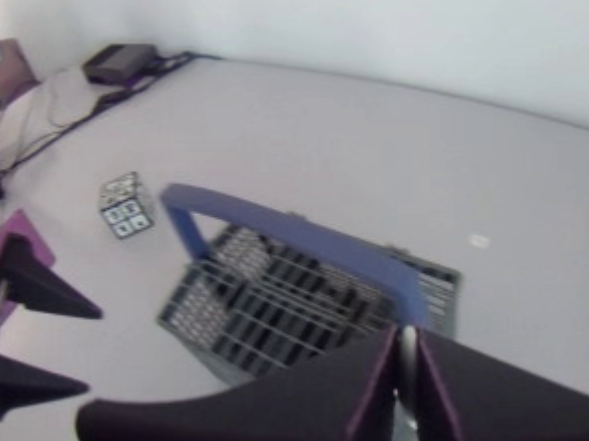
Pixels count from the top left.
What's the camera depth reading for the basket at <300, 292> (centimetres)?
35.7
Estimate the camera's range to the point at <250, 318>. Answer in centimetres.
35.4
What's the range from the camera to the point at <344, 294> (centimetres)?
34.6
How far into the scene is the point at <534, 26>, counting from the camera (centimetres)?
52.4
